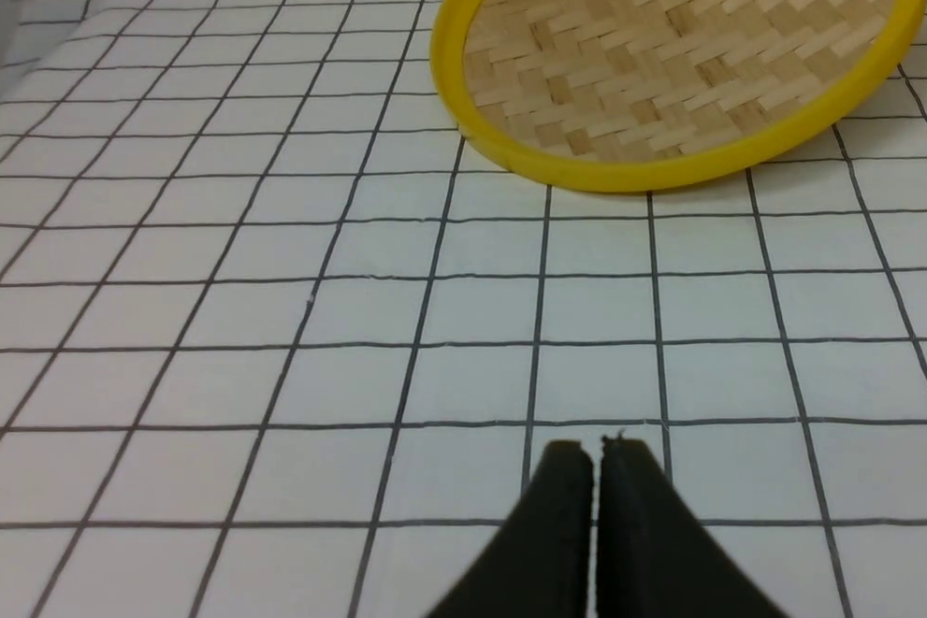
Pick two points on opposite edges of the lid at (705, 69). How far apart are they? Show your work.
Real span ≈ 23.4 cm
Edges: (431, 69), (894, 69)
Span in the image = 894 - 431 = 463 px
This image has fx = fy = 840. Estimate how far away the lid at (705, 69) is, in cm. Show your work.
Depth = focal length · real span / span in the image = 840 · 23.4 / 463 = 42.5 cm
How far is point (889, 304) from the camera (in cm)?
33.5
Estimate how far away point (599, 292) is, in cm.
34.7
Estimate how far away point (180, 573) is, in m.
0.260
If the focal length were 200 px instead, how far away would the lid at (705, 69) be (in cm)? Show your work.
Depth = focal length · real span / span in the image = 200 · 23.4 / 463 = 10.1 cm
